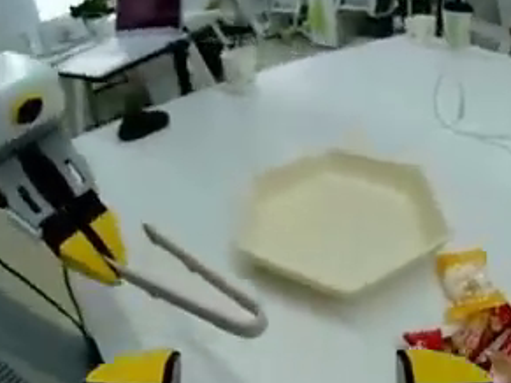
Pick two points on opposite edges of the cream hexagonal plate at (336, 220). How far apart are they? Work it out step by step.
Real size ≈ 20.0 cm
Edge pixels: (250, 204), (440, 243)
Apparent size = √((440 - 250)² + (243 - 204)²) = 194 px
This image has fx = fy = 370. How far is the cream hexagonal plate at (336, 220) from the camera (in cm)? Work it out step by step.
Depth = focal length × real size / apparent size = 370 × 20.0 / 194 = 38.1 cm
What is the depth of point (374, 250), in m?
0.345
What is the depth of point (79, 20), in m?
2.182
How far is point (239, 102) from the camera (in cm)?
70.5
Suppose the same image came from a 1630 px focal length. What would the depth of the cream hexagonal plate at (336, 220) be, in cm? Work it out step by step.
Depth = focal length × real size / apparent size = 1630 × 20.0 / 194 = 168.0 cm
